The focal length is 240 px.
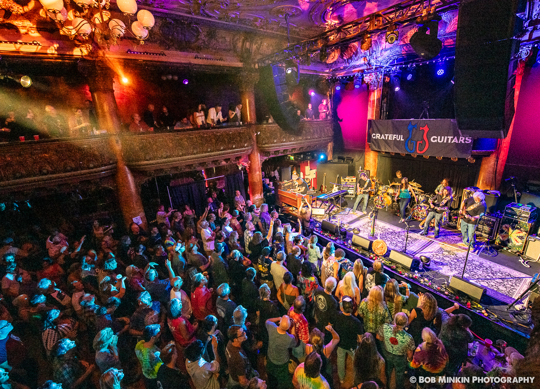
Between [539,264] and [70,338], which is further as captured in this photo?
[539,264]

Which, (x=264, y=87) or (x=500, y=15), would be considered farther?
(x=264, y=87)

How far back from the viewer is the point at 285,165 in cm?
1420

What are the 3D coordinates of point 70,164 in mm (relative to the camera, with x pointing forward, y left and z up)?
(6641, 5546, 844)

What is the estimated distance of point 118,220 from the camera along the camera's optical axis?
8852 mm

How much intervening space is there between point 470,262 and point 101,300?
8.55 meters

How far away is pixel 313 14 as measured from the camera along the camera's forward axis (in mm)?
7094

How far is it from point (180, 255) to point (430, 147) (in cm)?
934

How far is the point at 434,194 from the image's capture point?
9.16m

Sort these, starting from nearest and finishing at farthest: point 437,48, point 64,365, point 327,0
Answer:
1. point 64,365
2. point 437,48
3. point 327,0

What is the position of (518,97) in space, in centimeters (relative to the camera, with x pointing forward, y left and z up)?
(780, -810, 317)

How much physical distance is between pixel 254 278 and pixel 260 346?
120cm

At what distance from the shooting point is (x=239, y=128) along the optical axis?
9523mm

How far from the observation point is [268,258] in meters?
5.12

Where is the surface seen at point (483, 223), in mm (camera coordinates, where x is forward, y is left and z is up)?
(7031, -6269, -841)

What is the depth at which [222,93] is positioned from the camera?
36.8 feet

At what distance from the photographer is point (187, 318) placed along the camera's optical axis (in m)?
3.92

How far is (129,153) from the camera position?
7590 millimetres

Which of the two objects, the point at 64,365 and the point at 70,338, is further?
the point at 70,338

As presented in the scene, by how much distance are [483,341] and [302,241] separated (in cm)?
360

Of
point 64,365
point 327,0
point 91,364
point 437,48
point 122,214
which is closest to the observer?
point 64,365

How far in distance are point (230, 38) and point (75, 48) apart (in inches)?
182

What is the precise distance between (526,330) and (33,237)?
11.8 metres
